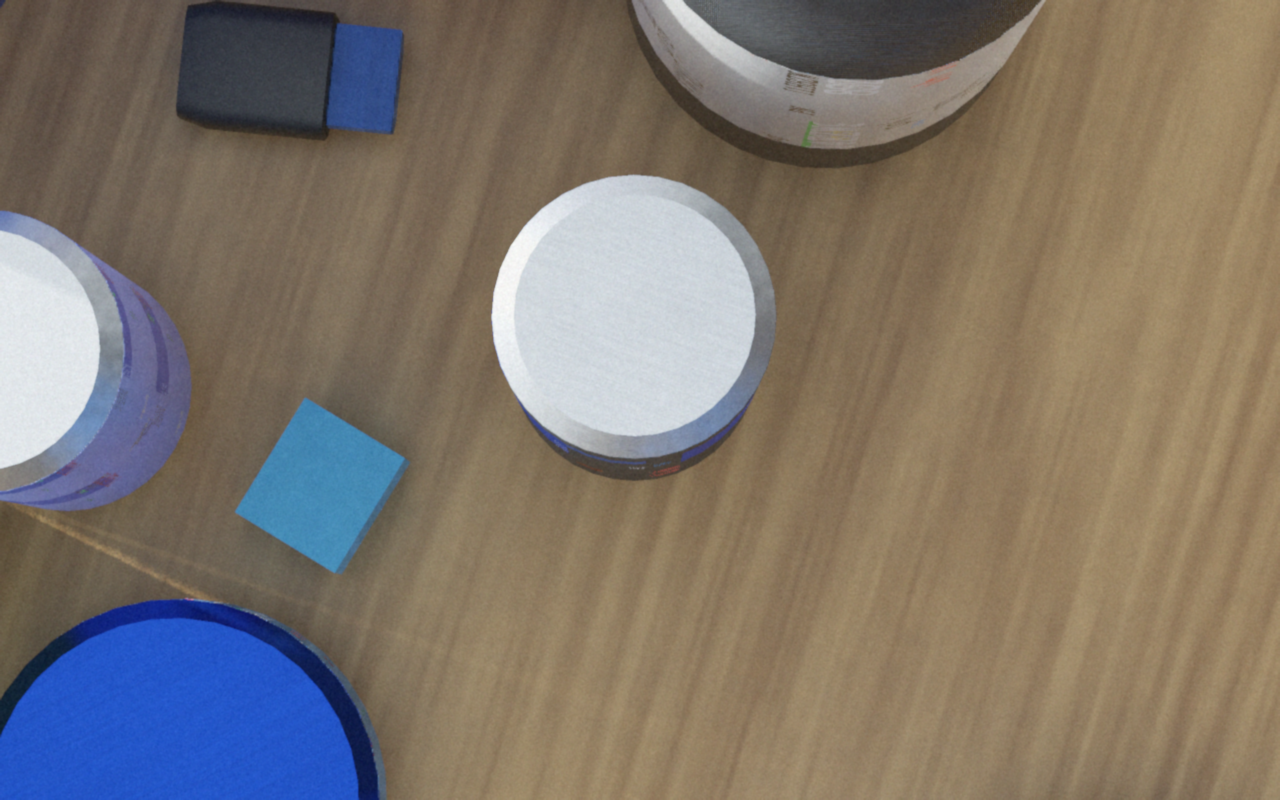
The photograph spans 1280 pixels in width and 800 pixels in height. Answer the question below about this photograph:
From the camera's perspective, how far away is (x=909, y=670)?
3.129 ft

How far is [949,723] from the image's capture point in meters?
0.953

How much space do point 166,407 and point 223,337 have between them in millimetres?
51

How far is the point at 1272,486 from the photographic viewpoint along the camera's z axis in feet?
3.135

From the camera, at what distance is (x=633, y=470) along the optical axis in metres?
0.888

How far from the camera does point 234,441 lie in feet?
3.137

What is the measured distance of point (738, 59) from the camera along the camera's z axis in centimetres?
82.1

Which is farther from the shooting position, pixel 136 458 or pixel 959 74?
pixel 136 458

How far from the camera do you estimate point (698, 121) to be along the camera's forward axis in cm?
95.6

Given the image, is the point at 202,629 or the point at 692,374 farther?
the point at 202,629

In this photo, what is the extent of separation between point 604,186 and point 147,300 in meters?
0.131

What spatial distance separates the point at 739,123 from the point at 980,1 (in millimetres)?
190

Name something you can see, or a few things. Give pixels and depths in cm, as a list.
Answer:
- plug (286, 72): 94.4 cm

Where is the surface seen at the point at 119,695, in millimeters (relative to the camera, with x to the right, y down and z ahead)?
(-108, 61, 918)

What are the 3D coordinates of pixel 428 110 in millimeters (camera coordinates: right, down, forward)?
(-46, -63, 960)

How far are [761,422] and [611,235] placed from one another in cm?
14.1

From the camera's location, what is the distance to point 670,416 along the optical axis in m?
0.822
